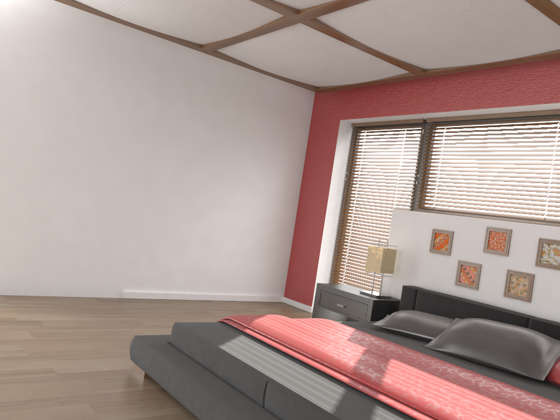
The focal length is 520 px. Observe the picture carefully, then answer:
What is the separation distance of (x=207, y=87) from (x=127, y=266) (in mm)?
1909

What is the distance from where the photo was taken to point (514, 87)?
13.2ft

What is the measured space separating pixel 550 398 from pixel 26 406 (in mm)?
2431

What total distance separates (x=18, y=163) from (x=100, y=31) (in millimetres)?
1330

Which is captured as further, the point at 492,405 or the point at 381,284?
the point at 381,284

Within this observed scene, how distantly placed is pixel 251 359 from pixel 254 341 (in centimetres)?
34

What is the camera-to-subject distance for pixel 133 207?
15.8 feet

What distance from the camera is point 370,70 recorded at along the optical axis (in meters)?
4.51

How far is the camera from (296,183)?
5942mm

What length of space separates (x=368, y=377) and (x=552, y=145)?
2.68m

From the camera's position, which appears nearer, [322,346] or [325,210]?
[322,346]

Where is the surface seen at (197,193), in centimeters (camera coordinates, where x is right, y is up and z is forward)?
(-83, 16, 520)

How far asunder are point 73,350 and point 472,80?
3662mm

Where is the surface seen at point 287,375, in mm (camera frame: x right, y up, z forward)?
(32, -715, 2243)

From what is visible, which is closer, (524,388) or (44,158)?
(524,388)

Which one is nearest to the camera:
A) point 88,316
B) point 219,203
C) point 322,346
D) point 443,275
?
point 322,346

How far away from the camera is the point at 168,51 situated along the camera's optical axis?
192 inches

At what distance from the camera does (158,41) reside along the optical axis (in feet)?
15.8

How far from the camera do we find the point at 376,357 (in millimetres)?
2585

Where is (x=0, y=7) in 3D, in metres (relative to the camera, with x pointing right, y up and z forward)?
(-2.18, 1.59, 4.04)

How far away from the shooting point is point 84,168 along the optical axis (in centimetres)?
452

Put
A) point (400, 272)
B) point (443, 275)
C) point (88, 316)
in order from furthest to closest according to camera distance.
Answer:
point (400, 272), point (443, 275), point (88, 316)

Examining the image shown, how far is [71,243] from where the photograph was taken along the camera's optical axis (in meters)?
4.51
